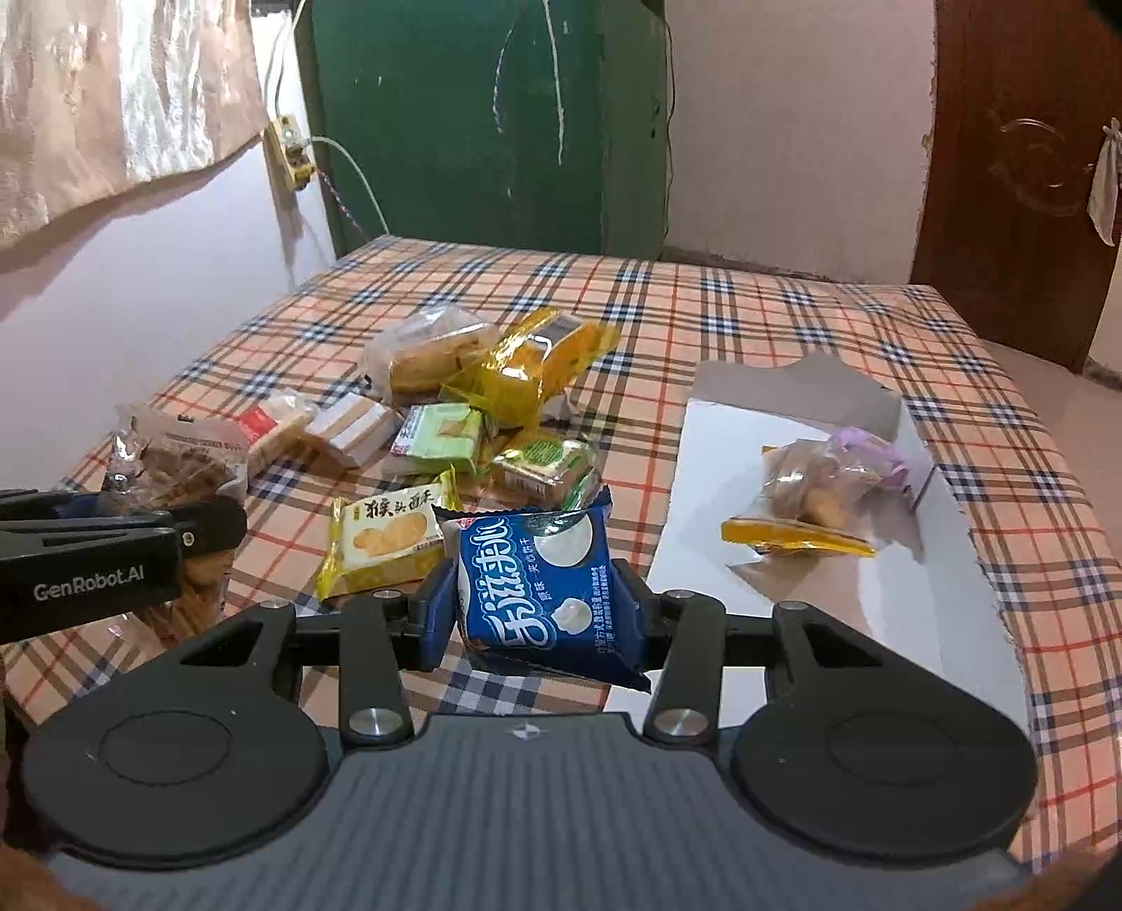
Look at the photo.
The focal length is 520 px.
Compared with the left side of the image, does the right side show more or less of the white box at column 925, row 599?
More.

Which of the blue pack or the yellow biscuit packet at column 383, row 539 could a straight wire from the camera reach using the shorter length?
The blue pack.

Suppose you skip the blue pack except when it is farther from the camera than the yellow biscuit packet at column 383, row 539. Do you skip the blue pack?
Yes.

